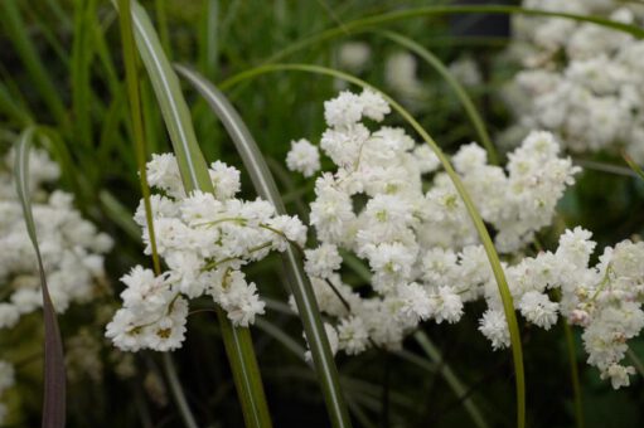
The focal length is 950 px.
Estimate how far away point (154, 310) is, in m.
0.262
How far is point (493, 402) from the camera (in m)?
0.446
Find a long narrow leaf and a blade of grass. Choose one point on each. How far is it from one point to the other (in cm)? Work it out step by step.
Long narrow leaf: pixel (454, 88), depth ≈ 38.5 cm
Blade of grass: pixel (445, 375), depth ≈ 38.6 cm
Difference across the image ≈ 11.7 cm
Depth difference = 38.6 - 38.5 = 0.1 cm
Distance = sqrt(difference across the image^2 + depth difference^2) = sqrt(11.7^2 + 0.1^2) = 11.7 cm
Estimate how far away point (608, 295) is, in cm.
27.7
